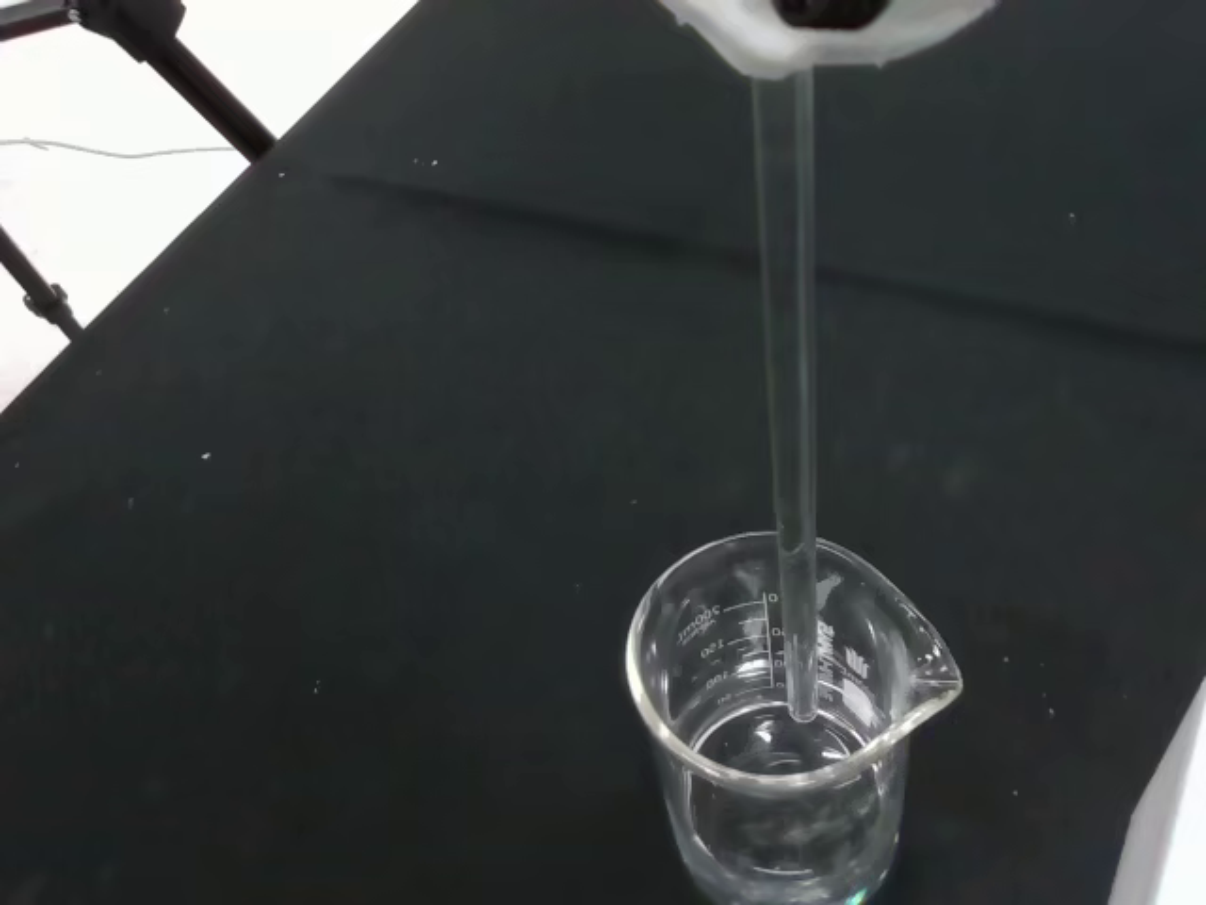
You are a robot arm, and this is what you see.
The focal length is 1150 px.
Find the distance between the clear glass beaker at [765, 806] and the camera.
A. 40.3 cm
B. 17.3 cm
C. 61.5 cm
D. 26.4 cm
D.
